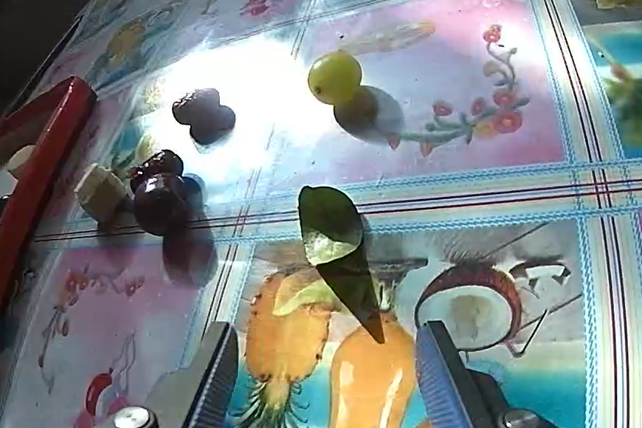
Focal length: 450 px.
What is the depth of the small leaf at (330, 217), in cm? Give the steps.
Physical span ≈ 2.8 cm
Endpoints: (325, 186), (337, 259)
Apparent span = √((337 − 325)² + (259 − 186)²) = 74 px
Distance = focal length × physical span ÷ apparent span = 450 × 2.8 ÷ 74 = 17.0 cm
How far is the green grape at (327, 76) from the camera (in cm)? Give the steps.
Physical span ≈ 2.3 cm
Endpoints: (309, 72), (359, 84)
Apparent span = √((359 − 309)² + (84 − 72)²) = 51 px
Distance = focal length × physical span ÷ apparent span = 450 × 2.3 ÷ 51 = 20.3 cm
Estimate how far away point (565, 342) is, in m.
0.114
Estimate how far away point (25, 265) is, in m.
0.263
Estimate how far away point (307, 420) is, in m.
0.134
